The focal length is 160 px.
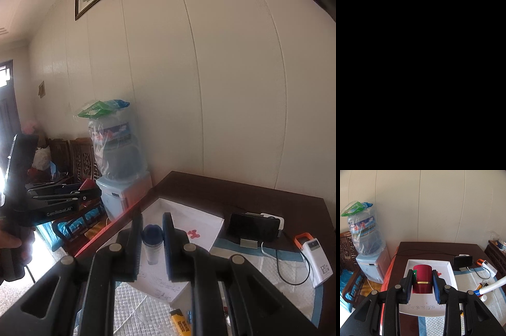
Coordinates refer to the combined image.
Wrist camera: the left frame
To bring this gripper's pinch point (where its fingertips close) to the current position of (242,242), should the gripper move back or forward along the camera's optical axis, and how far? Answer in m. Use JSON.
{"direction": "forward", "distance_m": 0.261}

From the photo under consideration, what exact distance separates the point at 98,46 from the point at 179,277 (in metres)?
1.241

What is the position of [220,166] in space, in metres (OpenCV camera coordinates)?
(0.260, -0.008, 0.756)

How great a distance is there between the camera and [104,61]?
32.25 inches

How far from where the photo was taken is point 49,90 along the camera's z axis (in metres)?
1.318

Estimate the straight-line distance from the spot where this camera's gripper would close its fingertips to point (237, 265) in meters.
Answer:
0.081

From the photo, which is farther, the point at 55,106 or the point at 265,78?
the point at 55,106

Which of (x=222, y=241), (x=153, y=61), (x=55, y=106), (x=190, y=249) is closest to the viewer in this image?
(x=190, y=249)

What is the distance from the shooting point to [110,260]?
0.064 metres

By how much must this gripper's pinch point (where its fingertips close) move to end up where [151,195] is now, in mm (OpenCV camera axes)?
(-56, 73, 539)

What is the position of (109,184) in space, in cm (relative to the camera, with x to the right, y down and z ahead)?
(-32.4, 8.8, 85.1)

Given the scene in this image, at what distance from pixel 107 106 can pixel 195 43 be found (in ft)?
1.670

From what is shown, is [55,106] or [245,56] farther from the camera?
[55,106]

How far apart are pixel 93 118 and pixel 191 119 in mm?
473

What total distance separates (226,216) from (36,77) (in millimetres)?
2710

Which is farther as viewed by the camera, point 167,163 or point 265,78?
point 167,163

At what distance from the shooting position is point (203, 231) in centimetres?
46.1

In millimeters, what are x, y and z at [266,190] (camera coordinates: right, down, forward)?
(445, 93, 610)

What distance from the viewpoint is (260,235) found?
0.376m

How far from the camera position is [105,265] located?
0.058 meters

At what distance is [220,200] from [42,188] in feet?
1.889

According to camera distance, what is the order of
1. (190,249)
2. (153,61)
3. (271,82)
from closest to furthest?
(190,249)
(271,82)
(153,61)

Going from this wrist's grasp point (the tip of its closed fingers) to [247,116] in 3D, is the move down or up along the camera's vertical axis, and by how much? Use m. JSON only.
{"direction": "up", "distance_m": 0.260}

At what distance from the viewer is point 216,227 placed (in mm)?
466

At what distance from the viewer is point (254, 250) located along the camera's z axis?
0.361 meters

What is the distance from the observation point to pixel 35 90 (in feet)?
5.078

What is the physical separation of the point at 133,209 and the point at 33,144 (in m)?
0.499
